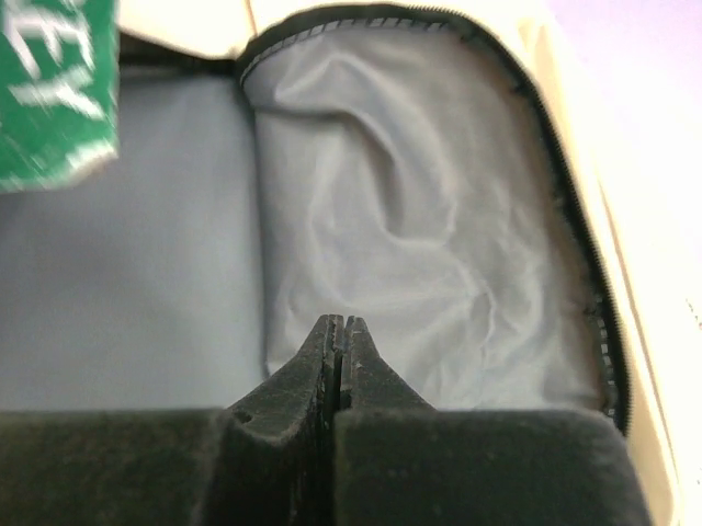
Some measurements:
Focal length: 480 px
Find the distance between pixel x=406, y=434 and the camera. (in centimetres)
The camera is 3.3 centimetres from pixel x=406, y=434.
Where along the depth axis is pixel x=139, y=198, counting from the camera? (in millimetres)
That's 209 millimetres.
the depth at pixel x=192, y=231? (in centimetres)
Its depth is about 21.5 centimetres.
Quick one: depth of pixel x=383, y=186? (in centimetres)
21.5 centimetres.
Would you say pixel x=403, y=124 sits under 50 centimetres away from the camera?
yep
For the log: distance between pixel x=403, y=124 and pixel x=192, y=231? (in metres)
The distance is about 0.105 metres.
